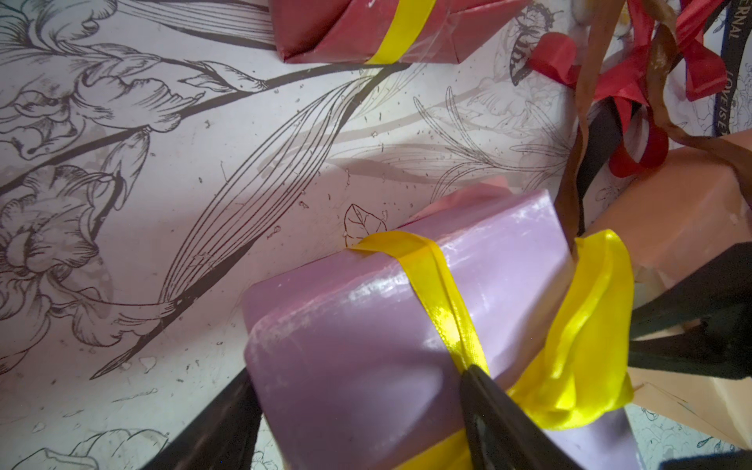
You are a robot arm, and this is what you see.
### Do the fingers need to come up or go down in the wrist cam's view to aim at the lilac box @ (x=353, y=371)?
up

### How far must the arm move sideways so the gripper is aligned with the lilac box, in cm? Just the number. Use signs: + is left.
0.3

